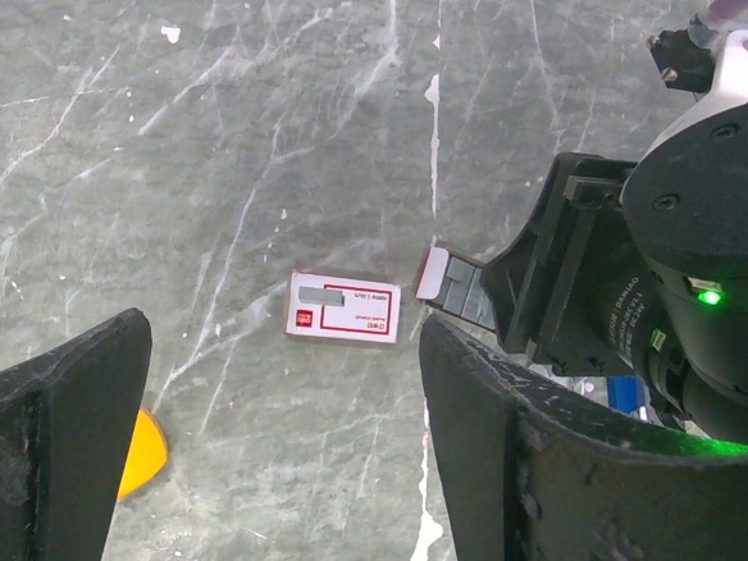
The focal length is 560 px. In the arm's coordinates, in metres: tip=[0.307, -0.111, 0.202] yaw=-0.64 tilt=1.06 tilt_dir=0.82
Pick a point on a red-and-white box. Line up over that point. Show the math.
Red-and-white box: at (342, 308)
Where the gripper would land: (234, 334)
Error right in the image ≈ 0.064 m
Error up in the image ≈ 0.016 m
Image right, in the arm's axes = (cos(yaw), sin(yaw)) = (cos(-0.64), sin(-0.64)) = (0.802, -0.597)
Image up, in the arm's axes = (-sin(yaw), cos(yaw)) = (0.597, 0.802)
Move = error right * image right + error up * image up = 0.064 * (0.802, -0.597) + 0.016 * (0.597, 0.802) = (0.061, -0.025) m
New position = tip + move = (0.307, -0.111) + (0.061, -0.025) = (0.368, -0.136) m
Distance to move = sqrt(0.061^2 + (-0.025)^2) = 0.066 m
Lined up before moving (within 0.02 m)? 0.066 >= 0.02, so no
